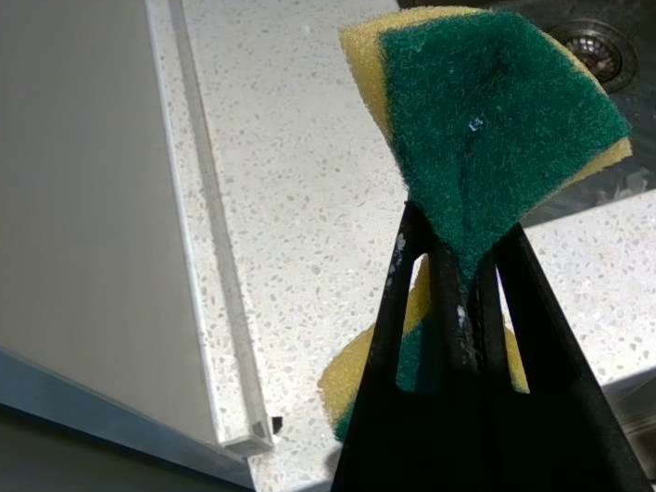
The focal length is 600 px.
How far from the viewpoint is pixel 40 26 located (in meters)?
0.291

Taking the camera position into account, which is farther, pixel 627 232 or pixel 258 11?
pixel 258 11

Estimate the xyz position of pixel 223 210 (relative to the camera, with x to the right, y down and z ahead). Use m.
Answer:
(-0.062, -0.022, 0.379)

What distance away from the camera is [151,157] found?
14.28 inches

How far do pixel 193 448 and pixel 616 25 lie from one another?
0.680 meters

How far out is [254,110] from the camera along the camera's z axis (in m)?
0.411

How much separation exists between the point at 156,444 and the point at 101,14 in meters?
0.248

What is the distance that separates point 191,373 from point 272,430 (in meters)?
0.050

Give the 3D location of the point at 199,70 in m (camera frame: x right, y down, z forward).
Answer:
(-0.088, -0.123, 0.434)

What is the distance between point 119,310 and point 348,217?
14.7cm

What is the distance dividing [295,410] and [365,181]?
142 mm

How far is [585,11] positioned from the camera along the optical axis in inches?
27.68

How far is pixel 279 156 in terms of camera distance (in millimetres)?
391

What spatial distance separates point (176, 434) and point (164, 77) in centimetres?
25.2

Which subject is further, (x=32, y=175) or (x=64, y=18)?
(x=64, y=18)

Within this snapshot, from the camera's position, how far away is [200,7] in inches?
18.26

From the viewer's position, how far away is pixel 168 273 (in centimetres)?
32.5

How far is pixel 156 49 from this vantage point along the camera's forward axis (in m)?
0.437

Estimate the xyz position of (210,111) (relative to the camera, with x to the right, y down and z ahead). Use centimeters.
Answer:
(-7.7, -9.0, 41.6)

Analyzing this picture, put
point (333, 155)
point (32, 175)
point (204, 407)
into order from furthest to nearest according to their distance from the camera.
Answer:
point (333, 155)
point (204, 407)
point (32, 175)

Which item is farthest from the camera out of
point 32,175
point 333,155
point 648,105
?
point 648,105

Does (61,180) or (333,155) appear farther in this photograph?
(333,155)

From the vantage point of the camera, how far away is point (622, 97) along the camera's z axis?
64.5 centimetres
